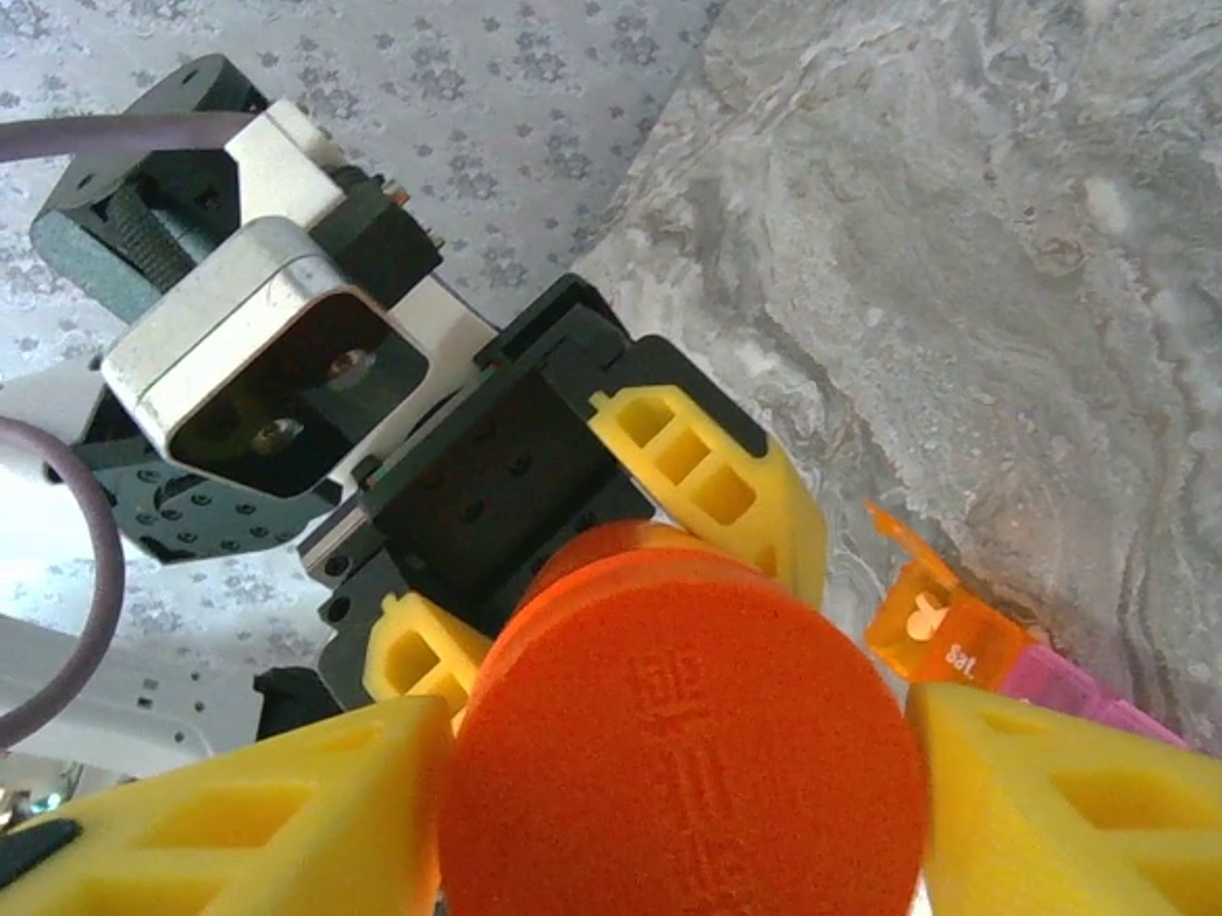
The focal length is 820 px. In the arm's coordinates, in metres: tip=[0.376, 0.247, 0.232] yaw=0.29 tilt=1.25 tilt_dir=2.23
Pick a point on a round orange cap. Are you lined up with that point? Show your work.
Round orange cap: at (688, 752)
Where the gripper would land, going straight down: (678, 727)
Offset right in the image ≈ 0.011 m
Offset up in the image ≈ -0.006 m
Image right, in the arm's axes = (cos(yaw), sin(yaw)) = (cos(0.29), sin(0.29)) = (0.958, 0.286)
Image up, in the arm's axes = (-sin(yaw), cos(yaw)) = (-0.286, 0.958)
Move = offset right · image right + offset up · image up = 0.011 · (0.958, 0.286) + (-0.006) · (-0.286, 0.958) = (0.012, -0.003) m
Goal = tip + move = (0.376, 0.247) + (0.012, -0.003) = (0.388, 0.244) m
Distance to move = √(0.012² + (-0.003)²) = 0.012 m
Lined up (within 0.02 m)? 0.012 < 0.02, so yes
